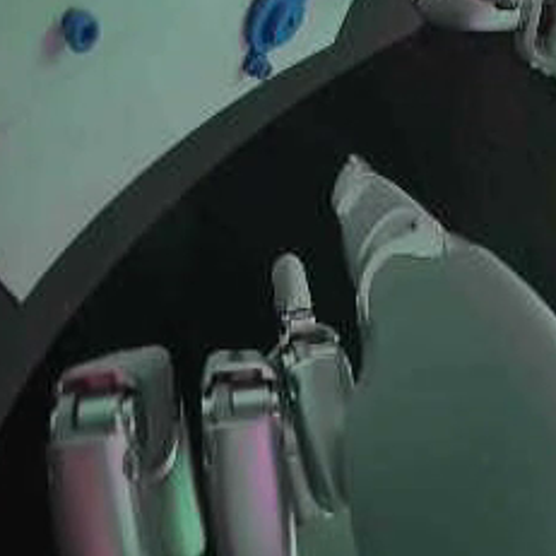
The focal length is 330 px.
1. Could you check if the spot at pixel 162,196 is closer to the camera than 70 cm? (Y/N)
Y
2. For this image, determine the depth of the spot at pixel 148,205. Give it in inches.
13 in
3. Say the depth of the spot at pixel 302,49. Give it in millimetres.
349 mm
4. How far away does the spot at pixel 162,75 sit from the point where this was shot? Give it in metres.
0.21 m
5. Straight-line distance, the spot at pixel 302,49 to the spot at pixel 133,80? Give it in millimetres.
226 mm
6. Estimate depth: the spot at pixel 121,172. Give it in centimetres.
24 cm
